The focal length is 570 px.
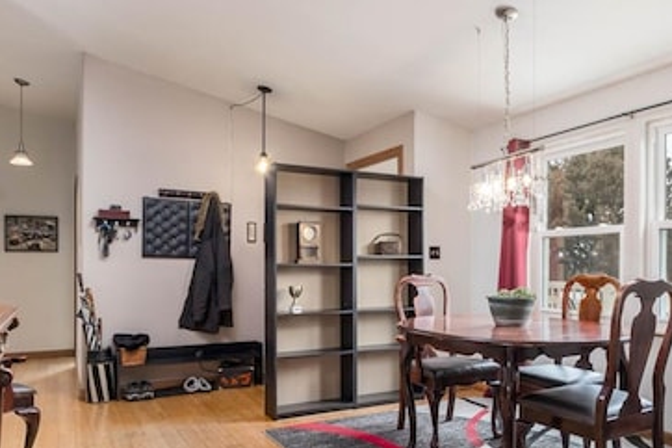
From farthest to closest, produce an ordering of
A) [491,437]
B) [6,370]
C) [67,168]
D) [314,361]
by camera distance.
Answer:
[67,168], [314,361], [491,437], [6,370]

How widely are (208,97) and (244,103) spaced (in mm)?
346

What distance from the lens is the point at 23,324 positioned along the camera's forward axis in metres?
7.49

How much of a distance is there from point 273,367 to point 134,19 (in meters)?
2.72

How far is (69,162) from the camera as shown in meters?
7.87

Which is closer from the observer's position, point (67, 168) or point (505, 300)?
point (505, 300)

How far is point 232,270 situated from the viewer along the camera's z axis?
5839mm

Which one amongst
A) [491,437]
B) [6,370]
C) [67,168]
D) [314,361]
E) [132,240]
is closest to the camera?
[6,370]

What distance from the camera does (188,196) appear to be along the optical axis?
5763 millimetres

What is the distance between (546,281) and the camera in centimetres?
442

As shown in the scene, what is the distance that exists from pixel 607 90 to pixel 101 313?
459cm

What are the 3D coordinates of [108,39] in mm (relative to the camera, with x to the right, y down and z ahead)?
(-1782, -1460, 4985)

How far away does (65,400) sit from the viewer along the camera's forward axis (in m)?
5.13

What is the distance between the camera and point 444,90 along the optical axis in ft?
14.6

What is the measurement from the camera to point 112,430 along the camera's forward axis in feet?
13.4

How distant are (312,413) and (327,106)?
2.77 metres

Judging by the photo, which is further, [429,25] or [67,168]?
[67,168]

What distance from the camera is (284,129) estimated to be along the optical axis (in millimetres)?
6177

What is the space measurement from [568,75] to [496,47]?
58cm

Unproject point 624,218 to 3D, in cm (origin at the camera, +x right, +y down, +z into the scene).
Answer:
(198, -4, 366)

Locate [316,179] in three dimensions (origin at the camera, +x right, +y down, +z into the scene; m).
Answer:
(-0.13, -0.35, 4.64)

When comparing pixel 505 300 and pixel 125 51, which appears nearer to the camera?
pixel 505 300

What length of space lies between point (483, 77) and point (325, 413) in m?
2.76
